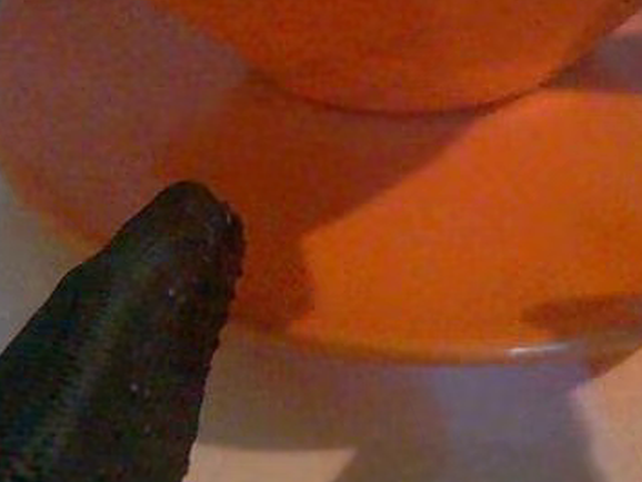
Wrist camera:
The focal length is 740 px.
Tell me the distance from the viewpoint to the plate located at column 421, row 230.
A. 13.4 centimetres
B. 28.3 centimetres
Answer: A
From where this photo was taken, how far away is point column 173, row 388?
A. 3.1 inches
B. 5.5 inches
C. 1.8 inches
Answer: A
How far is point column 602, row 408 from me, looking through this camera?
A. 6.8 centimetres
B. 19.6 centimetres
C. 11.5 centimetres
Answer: C
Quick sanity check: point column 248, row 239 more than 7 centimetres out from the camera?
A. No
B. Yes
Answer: B
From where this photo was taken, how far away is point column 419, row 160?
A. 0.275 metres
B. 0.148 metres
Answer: B
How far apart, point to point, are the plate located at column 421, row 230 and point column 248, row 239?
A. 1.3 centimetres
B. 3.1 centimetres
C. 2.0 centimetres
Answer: B
